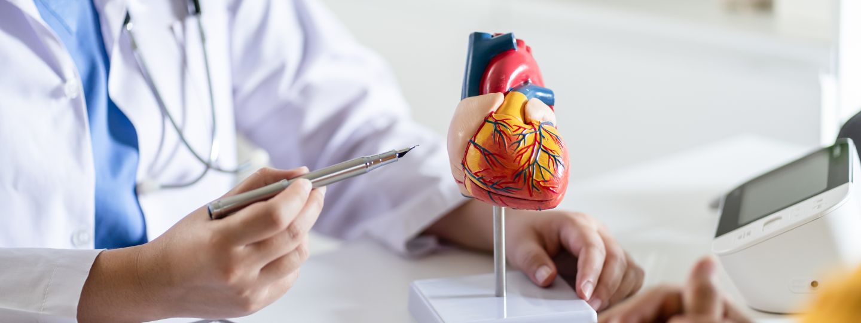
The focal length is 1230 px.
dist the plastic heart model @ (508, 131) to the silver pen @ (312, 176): 0.127 m
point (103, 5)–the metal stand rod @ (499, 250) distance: 0.389 m
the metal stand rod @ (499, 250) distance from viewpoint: 0.860 m
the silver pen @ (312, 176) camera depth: 0.771 m
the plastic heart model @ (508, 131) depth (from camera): 0.766 m
